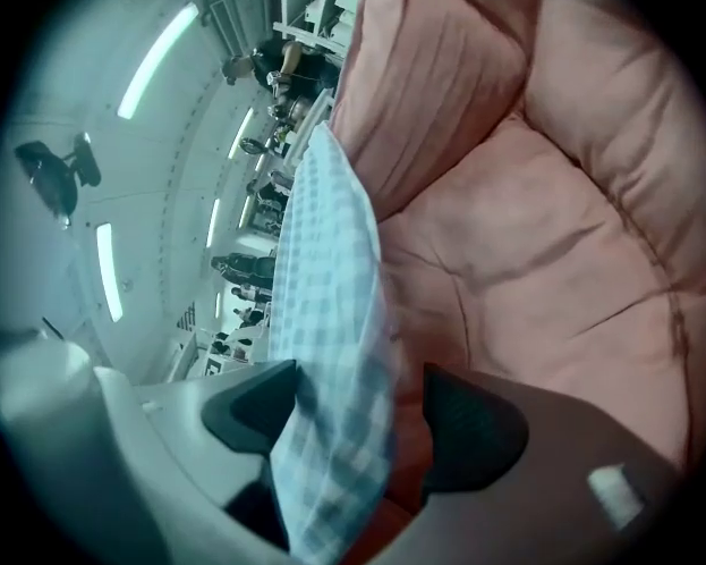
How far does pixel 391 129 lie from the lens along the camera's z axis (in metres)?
0.156

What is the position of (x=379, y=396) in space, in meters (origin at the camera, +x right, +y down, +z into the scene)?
(0.012, 0.053, 0.070)

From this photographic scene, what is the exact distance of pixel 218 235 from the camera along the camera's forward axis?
3.969 meters

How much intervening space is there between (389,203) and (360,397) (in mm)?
251

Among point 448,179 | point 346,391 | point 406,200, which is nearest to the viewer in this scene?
point 346,391

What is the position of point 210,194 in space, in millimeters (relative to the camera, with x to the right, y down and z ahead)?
(-3414, -2063, 3133)

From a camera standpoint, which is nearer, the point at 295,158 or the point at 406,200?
the point at 406,200

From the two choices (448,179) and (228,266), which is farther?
(228,266)

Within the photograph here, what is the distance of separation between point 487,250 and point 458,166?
0.417 ft

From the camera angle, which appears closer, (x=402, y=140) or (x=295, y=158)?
(x=402, y=140)

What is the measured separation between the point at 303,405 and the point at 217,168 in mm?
5026

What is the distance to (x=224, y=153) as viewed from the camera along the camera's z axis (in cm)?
290.1

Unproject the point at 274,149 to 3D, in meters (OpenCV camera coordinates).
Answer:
(-0.624, -1.040, 1.076)

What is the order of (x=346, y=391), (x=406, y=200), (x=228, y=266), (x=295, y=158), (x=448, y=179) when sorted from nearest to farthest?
(x=346, y=391), (x=448, y=179), (x=406, y=200), (x=295, y=158), (x=228, y=266)

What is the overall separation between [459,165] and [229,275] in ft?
7.264

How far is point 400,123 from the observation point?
0.481 ft

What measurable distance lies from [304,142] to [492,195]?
1210 mm

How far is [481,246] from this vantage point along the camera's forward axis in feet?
0.508

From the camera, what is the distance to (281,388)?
2.86 inches

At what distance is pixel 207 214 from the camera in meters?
3.336

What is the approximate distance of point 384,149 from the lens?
176 mm

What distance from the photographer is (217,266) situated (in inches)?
66.04

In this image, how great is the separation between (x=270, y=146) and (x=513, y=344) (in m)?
1.667
